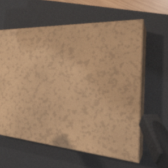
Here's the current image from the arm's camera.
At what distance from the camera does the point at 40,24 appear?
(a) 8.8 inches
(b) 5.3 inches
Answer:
(a)
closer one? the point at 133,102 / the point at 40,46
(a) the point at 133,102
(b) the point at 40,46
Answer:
(a)
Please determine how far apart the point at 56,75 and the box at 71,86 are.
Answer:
0.6 inches
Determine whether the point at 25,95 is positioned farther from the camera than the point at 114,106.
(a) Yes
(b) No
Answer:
(a)
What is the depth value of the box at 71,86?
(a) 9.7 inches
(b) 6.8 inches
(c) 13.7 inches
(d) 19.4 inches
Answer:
(b)
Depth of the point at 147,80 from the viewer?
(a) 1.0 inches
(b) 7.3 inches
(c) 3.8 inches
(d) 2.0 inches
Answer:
(b)
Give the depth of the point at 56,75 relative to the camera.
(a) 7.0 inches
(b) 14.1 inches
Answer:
(a)
